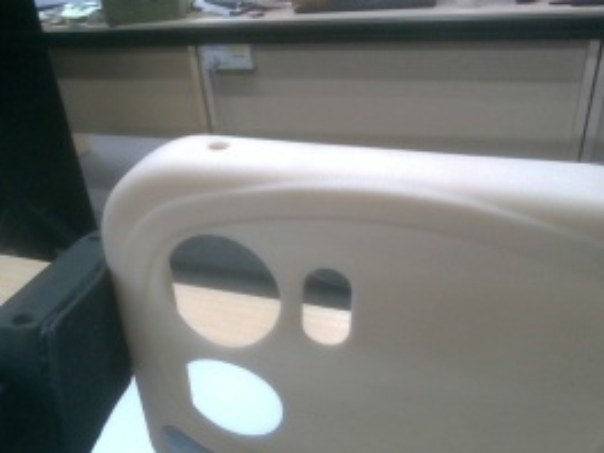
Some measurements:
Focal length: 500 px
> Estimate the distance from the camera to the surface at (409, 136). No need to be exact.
1.6 m.
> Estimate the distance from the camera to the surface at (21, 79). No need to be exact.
1.3 m.
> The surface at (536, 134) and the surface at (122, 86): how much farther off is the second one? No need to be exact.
0.4 m.
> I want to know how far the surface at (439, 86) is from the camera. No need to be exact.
1.5 m.
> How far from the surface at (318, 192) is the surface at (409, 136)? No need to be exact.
1.6 m.
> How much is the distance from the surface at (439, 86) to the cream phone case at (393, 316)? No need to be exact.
1.5 m.
